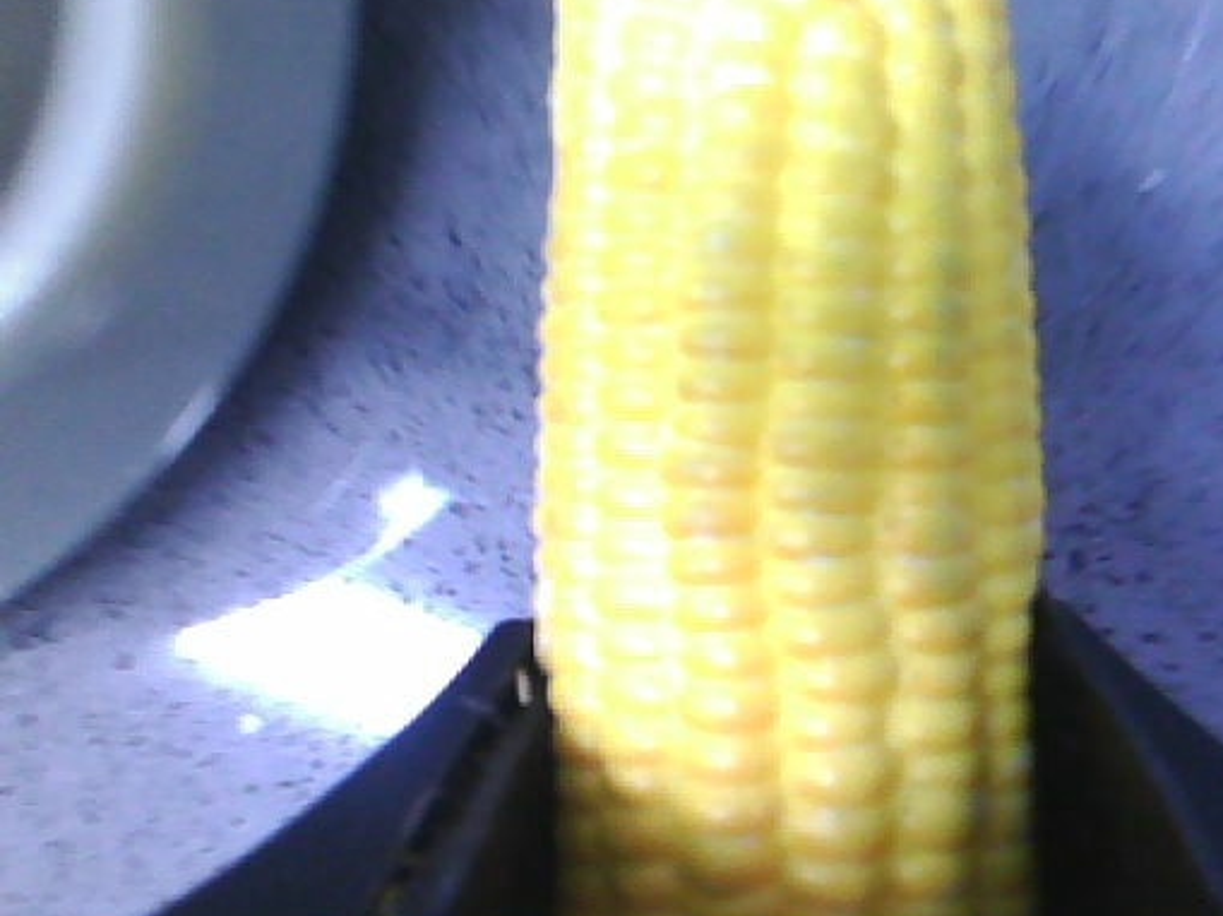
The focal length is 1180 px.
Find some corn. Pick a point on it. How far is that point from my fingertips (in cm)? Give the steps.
Where the fingertips would meet: pixel (791, 703), depth ≈ 11.7 cm
Corn: pixel (786, 520), depth ≈ 8.8 cm
Ahead = object depth − fingertip depth = 8.8 − 11.7 = -2.9 cm
Right of the fingertips ≈ -0.1 cm
Down from the fingertips ≈ -2.1 cm
Total distance = √(ahead² + right² + down²) = √((-2.9)² + (-0.1)² + (-2.1)²) = 3.6 cm
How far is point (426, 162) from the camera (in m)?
0.24
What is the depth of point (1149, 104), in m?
0.23
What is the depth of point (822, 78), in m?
0.09
